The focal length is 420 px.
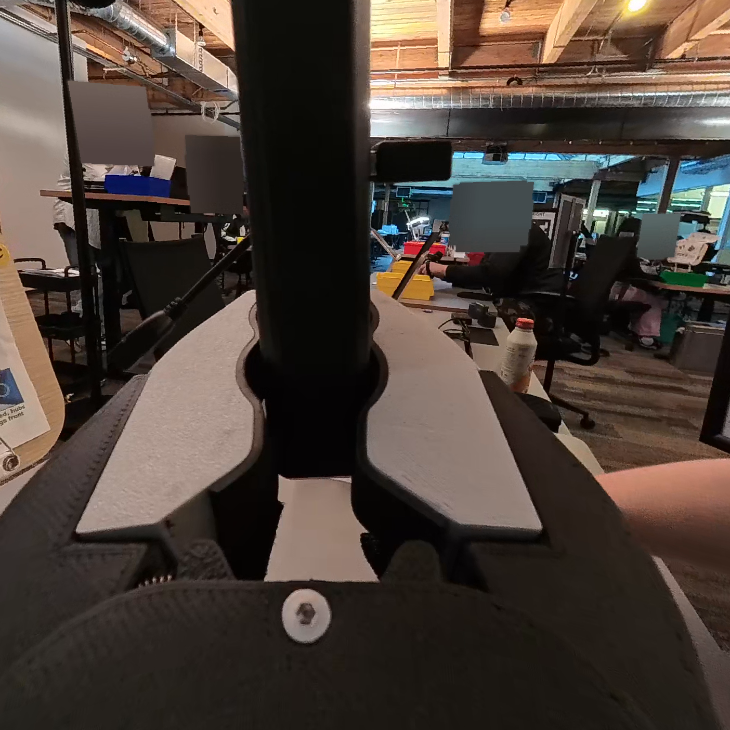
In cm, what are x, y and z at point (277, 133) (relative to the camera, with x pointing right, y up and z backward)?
(-1.5, 4.0, -6.7)

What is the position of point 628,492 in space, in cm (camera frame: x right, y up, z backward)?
(21.4, -10.1, -38.9)

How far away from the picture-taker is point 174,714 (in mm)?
45

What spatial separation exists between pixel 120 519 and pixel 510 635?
55 millimetres

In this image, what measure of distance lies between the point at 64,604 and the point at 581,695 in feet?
0.202

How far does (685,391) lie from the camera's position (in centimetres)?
336.4

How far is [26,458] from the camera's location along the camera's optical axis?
0.331 metres

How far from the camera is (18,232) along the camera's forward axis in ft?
13.186

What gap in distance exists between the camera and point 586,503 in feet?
0.241

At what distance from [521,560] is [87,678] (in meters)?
0.055

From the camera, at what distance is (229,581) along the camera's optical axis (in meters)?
0.055

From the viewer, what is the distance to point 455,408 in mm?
88

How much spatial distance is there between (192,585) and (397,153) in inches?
3.32

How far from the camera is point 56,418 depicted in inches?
14.33

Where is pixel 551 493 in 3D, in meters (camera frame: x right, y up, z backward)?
(0.029, -0.020, -0.074)

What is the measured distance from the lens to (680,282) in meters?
4.067
